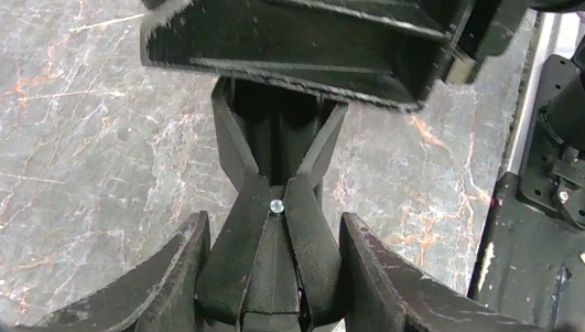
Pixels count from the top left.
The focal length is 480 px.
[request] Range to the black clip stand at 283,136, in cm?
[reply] It's 16.3 centimeters away.
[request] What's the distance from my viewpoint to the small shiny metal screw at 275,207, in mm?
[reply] Around 137 millimeters.
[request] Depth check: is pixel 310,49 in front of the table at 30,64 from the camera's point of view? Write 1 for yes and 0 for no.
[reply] 1
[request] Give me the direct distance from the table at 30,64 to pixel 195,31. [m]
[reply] It comes to 0.357 meters.
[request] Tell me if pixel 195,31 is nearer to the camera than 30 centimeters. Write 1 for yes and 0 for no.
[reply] 1
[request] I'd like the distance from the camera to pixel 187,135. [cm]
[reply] Close to 39.8 centimeters.
